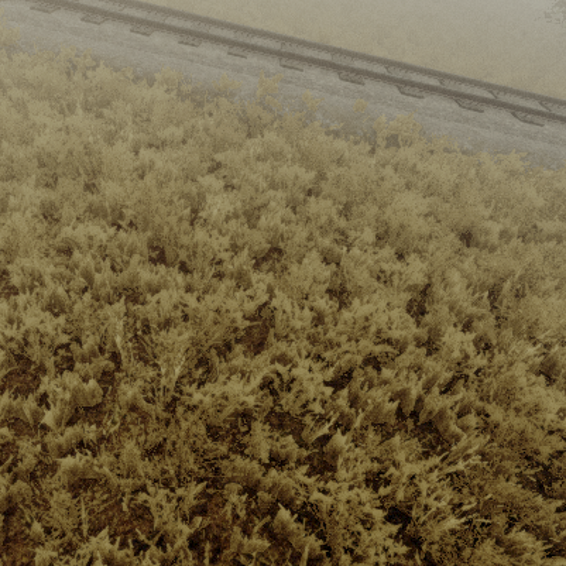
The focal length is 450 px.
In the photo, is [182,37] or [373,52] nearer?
[182,37]

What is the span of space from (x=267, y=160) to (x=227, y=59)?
137 inches

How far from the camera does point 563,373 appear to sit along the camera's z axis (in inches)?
211

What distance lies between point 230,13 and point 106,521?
14.5 metres

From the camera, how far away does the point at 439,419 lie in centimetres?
449

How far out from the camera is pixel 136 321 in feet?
14.3

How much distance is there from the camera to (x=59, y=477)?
10.2 ft

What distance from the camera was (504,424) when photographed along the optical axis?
3.99 m

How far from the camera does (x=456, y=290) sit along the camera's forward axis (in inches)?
227

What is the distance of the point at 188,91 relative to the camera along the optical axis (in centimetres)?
873

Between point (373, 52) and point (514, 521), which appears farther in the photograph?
point (373, 52)

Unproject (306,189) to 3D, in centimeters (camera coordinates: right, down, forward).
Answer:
(32, -140, 699)

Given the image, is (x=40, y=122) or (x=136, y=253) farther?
(x=40, y=122)

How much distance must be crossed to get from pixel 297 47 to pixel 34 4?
6.12 meters

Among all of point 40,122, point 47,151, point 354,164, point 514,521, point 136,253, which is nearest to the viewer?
point 514,521

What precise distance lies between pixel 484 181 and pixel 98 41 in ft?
26.9

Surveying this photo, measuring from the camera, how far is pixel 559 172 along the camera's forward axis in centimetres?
941

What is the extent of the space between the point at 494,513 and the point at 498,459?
0.52 meters

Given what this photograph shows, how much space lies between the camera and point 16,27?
8077 millimetres

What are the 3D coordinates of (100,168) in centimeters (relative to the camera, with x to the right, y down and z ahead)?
(-235, -147, 558)

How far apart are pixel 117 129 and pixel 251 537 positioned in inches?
247

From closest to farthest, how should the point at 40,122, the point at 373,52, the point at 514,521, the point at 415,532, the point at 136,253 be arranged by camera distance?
1. the point at 415,532
2. the point at 514,521
3. the point at 136,253
4. the point at 40,122
5. the point at 373,52
